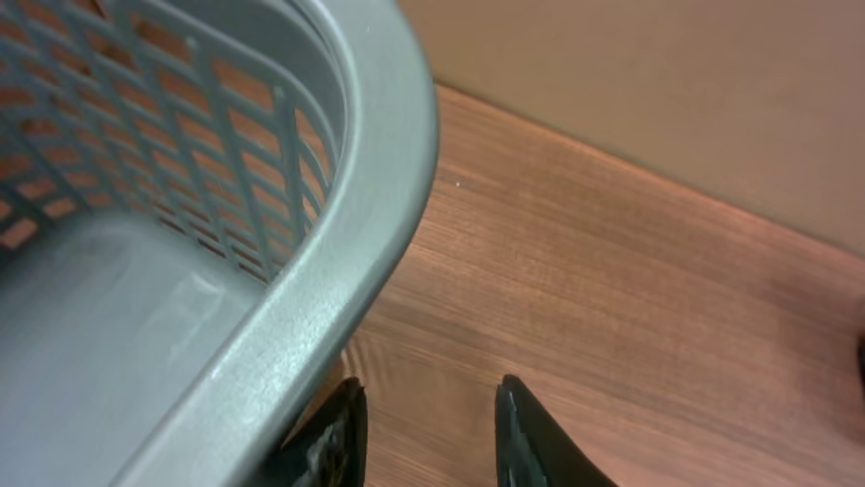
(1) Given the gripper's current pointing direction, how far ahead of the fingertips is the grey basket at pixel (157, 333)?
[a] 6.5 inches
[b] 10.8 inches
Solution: [a] 6.5 inches
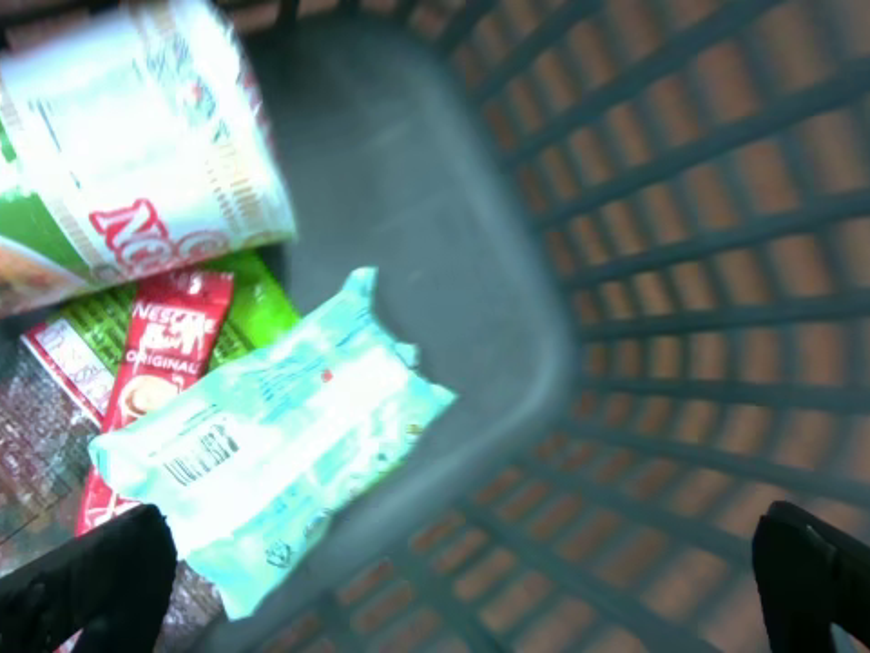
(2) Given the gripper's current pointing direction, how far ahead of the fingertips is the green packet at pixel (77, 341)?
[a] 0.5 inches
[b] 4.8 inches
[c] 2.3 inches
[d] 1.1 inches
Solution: [b] 4.8 inches
